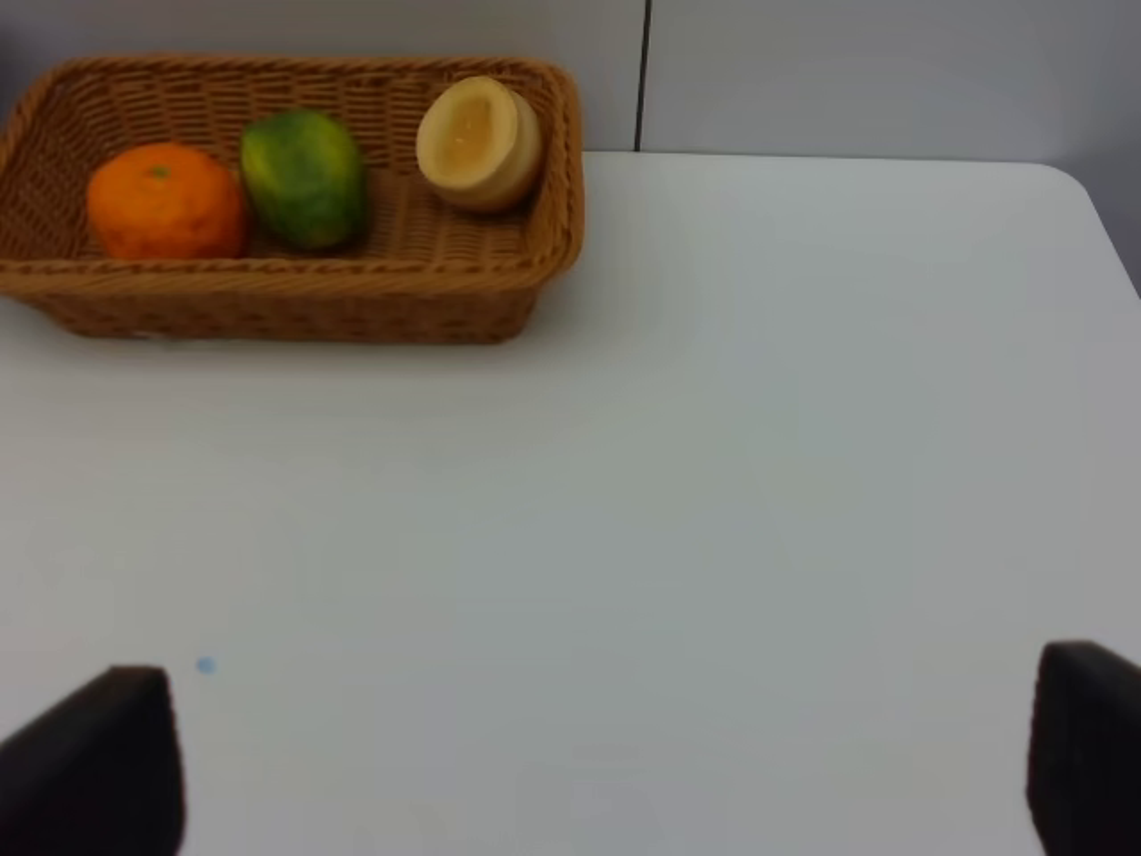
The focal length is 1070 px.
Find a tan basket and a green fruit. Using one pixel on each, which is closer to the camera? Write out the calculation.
Tan basket: at (437, 275), depth ≈ 47.2 cm
Green fruit: at (303, 164), depth ≈ 53.9 cm
Depths: 47.2 < 53.9
Answer: tan basket
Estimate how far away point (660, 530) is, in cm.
46.0
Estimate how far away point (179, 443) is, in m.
0.491
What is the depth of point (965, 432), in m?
0.499
